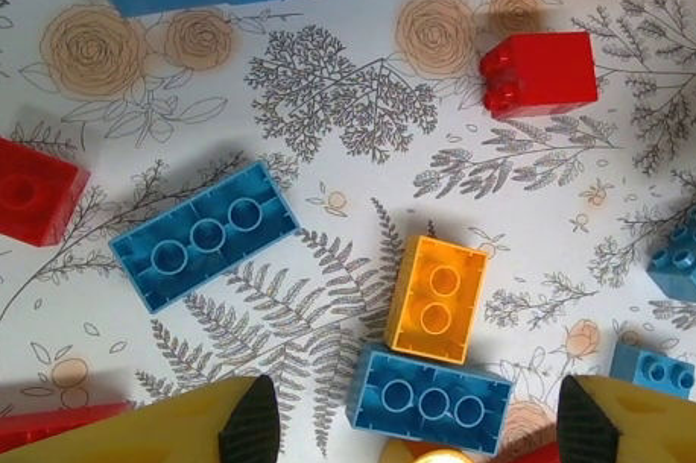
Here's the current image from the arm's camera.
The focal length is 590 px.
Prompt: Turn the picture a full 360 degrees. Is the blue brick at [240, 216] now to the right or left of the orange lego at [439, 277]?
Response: left

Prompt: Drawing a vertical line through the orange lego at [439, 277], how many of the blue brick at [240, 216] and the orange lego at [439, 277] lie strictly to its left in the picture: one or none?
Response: one

